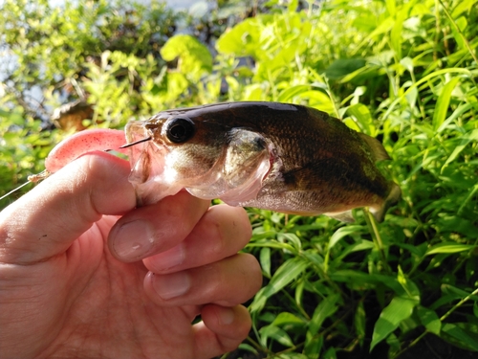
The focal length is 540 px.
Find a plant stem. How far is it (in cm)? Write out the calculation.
Position in the image: (377, 238)
Endpoints: (364, 208), (389, 273)
Size in pixels = √((389 - 364)² + (273 - 208)²) = 70 px
Physical size ≈ 5.2 cm
Distance from the camera = focal length × physical size / size in pixels = 540 × 5.2 / 70 = 40.1 cm
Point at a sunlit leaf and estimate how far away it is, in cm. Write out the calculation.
Position in the image: (391, 318)
Endpoints: (370, 349), (409, 299)
Size in pixels = √((409 - 370)² + (349 - 299)²) = 63 px
Physical size ≈ 4.4 cm
Distance from the camera = focal length × physical size / size in pixels = 540 × 4.4 / 63 = 37.7 cm
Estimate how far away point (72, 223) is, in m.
0.321
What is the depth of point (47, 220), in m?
0.314
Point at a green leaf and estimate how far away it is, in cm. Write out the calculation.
Position in the image: (279, 280)
Endpoints: (250, 308), (303, 259)
Size in pixels = √((303 - 250)² + (308 - 259)²) = 72 px
Physical size ≈ 5.4 cm
Distance from the camera = focal length × physical size / size in pixels = 540 × 5.4 / 72 = 40.5 cm
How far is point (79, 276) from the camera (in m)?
0.387
